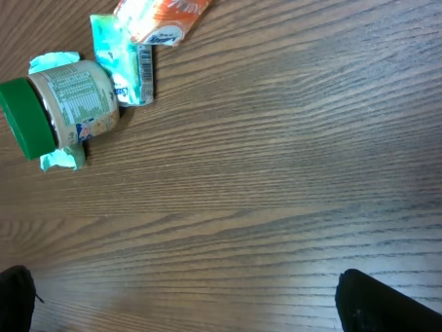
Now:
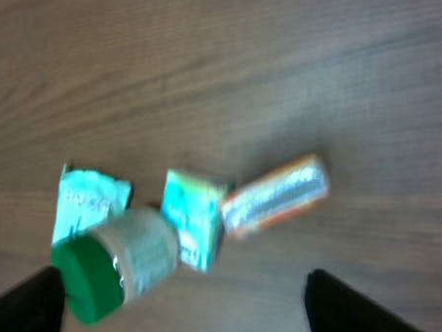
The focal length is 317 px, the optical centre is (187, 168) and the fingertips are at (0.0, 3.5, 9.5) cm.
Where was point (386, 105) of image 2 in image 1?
out of view
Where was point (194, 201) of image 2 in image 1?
[110, 32]
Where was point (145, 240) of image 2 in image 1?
[70, 77]
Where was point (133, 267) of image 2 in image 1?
[57, 97]
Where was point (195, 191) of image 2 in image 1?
[109, 21]
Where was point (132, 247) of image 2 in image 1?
[55, 80]
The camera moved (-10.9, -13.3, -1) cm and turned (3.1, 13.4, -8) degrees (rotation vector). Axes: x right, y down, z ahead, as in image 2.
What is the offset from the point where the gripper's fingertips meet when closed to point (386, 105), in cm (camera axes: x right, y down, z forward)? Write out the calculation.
Same point in image 1: out of view, so can't triangulate
Depth by eye ≈ 22.2 cm
Right of the camera ≈ 14.1 cm
Down from the camera ≈ -4.4 cm
From the fingertips = (right, down, depth) - fingertips = (14.1, -4.4, 22.2) - (0.0, 3.5, 9.5) = (14.1, -7.9, 12.7) cm
Would the fingertips close on that exact spot? no
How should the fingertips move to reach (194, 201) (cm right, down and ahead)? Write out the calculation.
Same point in image 1: (110, 32)
Lens distortion: small
With the camera's turn undone = (110, 32) rotated by (-3.1, -13.4, 8) degrees = (49, 27)
Disparity in y = 27 - 201 = -174 px
Pixels from centre = 27 - 168 = -141 px
Depth = (focal length × move down - pixels from centre × move ahead) / disparity = (317 × (-13.3) - (-141) × (-1)) / (-174) = (-4216.1 - 141) / (-174) = -4357.1 / (-174) = 25.0 cm
Right of the camera = (x - centre x) × depth / focal length = (194 - 187) × 25.0 / 317 = 0.6 cm
Down from the camera = (y - centre y) × depth / focal length = (201 - 168) × 25.0 / 317 = 2.6 cm
From the fingertips = (right, down, depth) - fingertips = (0.6, 2.6, 25.0) - (0.0, 3.5, 9.5) = (0.6, -0.9, 15.5) cm
Would the fingertips close on that exact spot? no
